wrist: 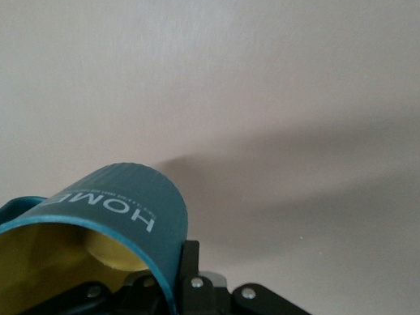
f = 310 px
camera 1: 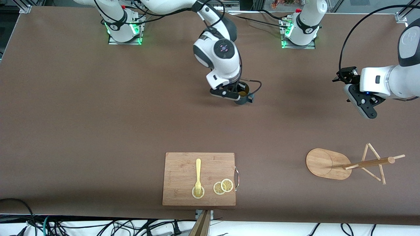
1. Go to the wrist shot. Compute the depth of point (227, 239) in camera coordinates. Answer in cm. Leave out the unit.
27.5
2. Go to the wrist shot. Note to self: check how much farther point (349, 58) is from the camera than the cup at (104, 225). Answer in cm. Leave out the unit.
12.0
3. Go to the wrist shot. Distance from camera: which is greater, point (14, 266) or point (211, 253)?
point (211, 253)
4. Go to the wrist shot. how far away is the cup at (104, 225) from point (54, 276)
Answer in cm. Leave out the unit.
8.5
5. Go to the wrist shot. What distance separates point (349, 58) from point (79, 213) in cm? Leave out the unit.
21.1
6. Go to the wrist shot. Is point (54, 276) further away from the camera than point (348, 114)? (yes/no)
no
